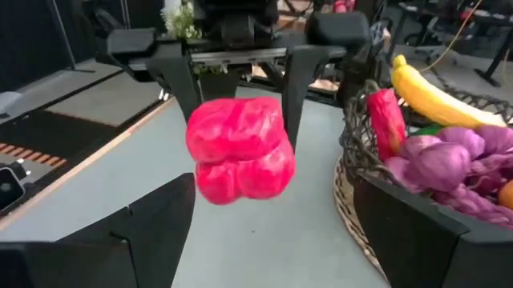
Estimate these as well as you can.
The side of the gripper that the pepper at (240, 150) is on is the left.
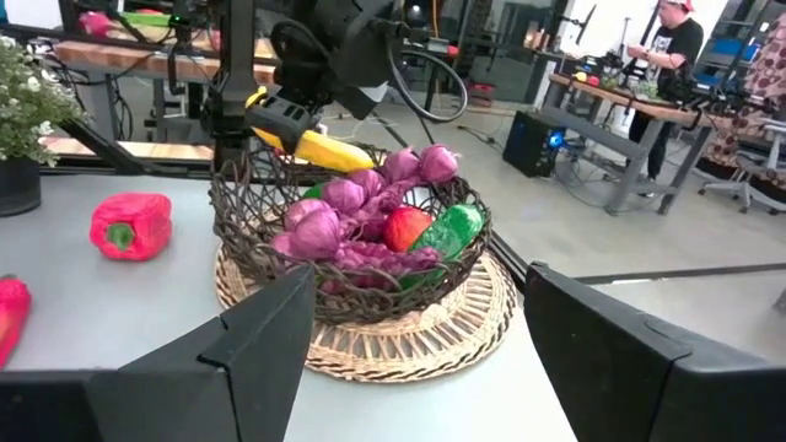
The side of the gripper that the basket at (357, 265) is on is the left.
